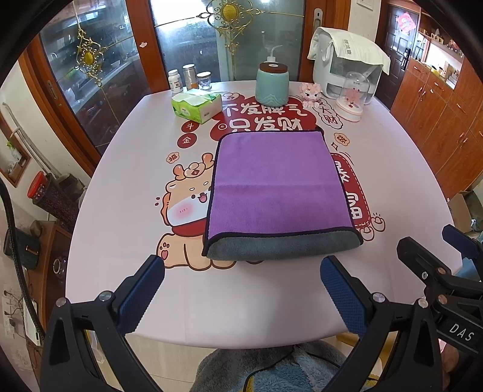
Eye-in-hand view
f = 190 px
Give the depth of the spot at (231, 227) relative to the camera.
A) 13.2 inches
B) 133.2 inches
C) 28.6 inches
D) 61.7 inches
A
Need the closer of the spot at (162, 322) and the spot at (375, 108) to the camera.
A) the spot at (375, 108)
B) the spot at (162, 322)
B
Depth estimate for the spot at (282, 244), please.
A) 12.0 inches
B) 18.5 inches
A
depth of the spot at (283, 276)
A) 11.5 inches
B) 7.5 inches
A
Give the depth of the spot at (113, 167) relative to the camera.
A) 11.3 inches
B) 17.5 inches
B
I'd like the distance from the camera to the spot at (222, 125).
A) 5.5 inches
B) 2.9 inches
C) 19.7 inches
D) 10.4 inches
C
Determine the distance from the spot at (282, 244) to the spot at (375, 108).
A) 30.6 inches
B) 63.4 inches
A
